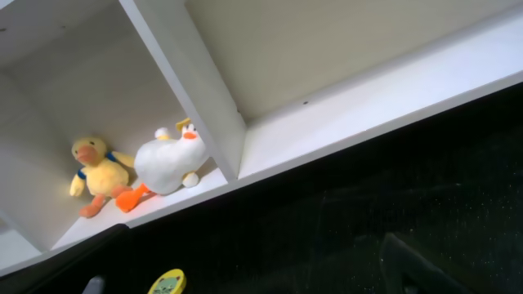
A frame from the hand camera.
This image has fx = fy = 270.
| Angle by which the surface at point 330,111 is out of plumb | 90 degrees |
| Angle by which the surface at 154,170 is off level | 78 degrees |
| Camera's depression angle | 24 degrees |
